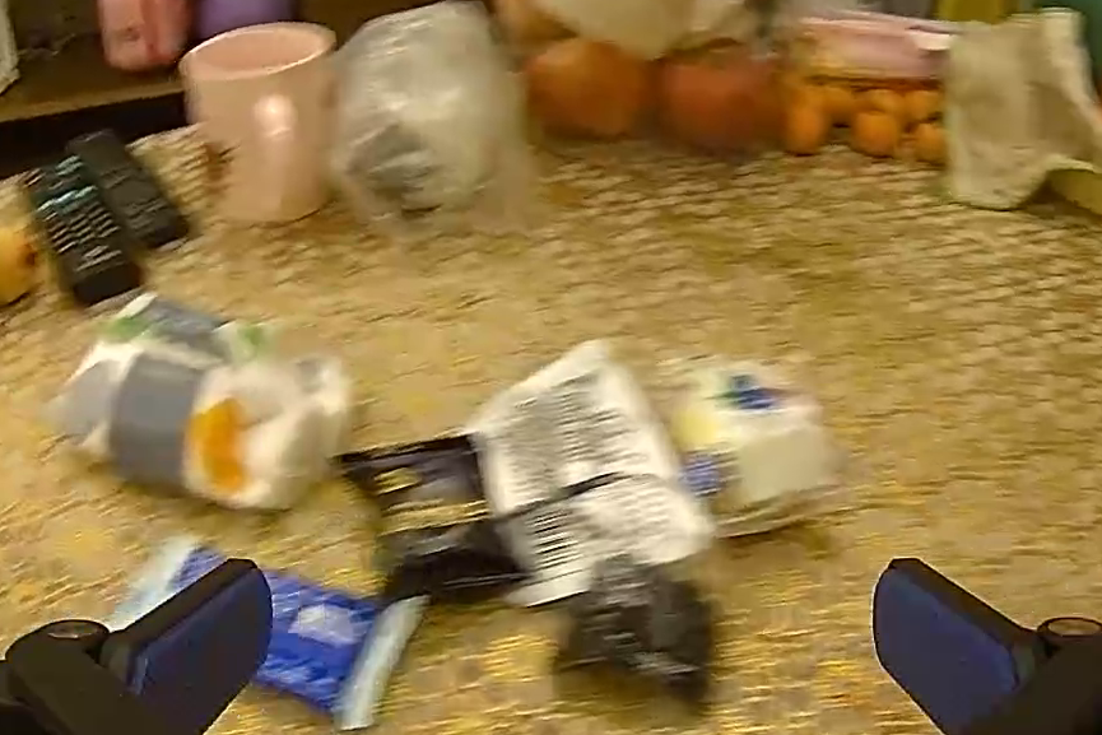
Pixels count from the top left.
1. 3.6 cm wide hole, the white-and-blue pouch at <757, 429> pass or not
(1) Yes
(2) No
2
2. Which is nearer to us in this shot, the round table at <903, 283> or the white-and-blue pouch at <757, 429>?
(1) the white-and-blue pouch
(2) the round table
1
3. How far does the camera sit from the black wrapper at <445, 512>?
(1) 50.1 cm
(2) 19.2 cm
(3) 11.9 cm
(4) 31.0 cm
4
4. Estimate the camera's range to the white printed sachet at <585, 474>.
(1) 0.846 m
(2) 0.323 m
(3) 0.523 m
2
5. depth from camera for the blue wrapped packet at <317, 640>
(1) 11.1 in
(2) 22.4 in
1
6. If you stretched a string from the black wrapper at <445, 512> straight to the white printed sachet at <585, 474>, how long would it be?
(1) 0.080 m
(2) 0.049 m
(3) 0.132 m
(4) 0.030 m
2
